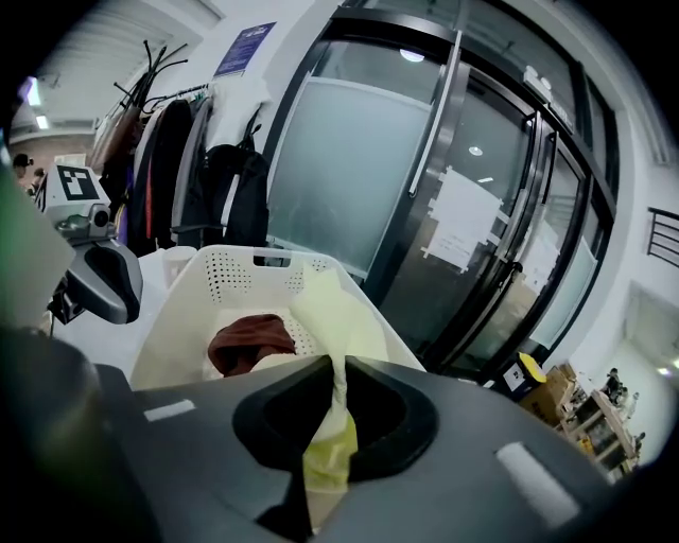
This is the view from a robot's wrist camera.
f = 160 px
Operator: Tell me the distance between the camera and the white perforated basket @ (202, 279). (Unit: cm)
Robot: 21.6 centimetres
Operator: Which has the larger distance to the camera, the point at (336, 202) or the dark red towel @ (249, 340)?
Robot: The point at (336, 202)
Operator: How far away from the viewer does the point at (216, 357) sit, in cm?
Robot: 16.6 centimetres
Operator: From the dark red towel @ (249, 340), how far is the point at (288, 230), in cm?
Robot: 100.3 centimetres
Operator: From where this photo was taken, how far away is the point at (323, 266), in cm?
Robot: 33.5 centimetres
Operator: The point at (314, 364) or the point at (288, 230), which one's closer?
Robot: The point at (314, 364)
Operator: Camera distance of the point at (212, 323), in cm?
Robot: 24.8 centimetres
